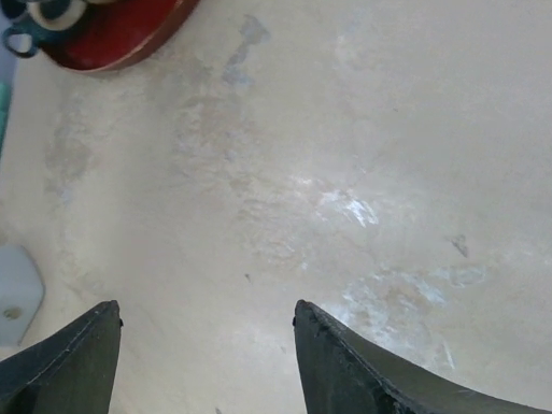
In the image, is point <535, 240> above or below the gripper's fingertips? Above.
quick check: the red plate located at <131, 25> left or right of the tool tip Left.
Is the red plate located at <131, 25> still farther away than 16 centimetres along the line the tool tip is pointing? Yes.
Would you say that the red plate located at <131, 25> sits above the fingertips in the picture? Yes.
